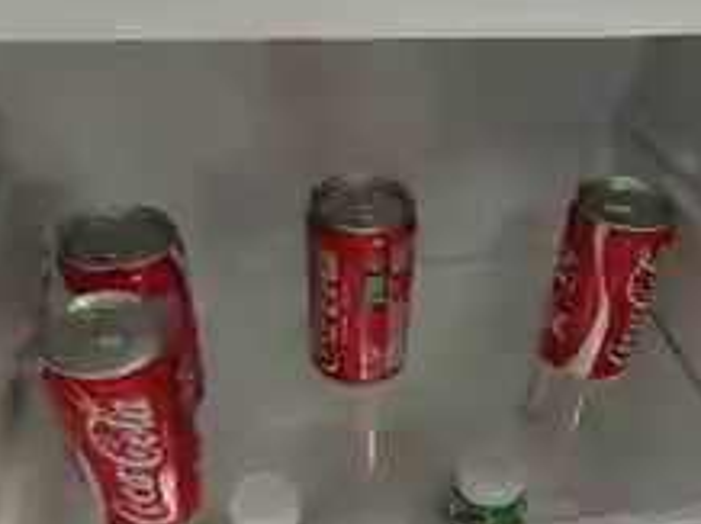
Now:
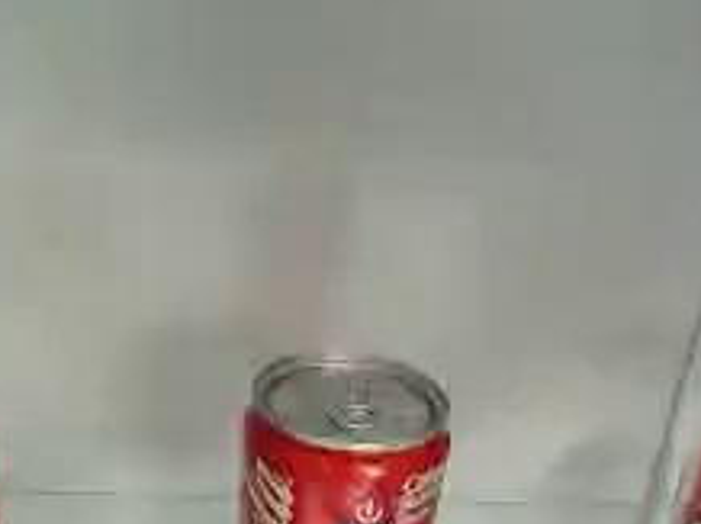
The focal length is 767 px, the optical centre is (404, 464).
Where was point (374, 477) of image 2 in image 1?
[378, 245]
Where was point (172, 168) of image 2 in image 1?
[228, 53]
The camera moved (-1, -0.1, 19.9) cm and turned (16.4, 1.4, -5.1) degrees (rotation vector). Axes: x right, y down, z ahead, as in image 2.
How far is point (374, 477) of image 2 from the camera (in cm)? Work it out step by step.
In image 1: (378, 245)
Lens distortion: small
Without the rotation = (378, 245) rotated by (-16.4, -1.4, 5.1) degrees = (370, 468)
Parallax in y = 468 − 477 = -9 px, too small to triangulate
Depth by eye ≈ 19.2 cm
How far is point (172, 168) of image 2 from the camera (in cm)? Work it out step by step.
In image 1: (228, 53)
Lens distortion: small
Without the rotation = (228, 53) rotated by (-16.4, -1.4, 5.1) degrees = (252, 290)
Parallax in y = 290 − 168 = 122 px
Pixels from centre = 290 − 464 = -174 px
Depth = (focal length × move down − pixels from centre × move ahead) ÷ parallax = (767 × (-0.1) − (-174) × 19.9) ÷ 122 = (-76.7 − (-3462.6)) ÷ 122 = 3385.9 ÷ 122 = 27.8 cm
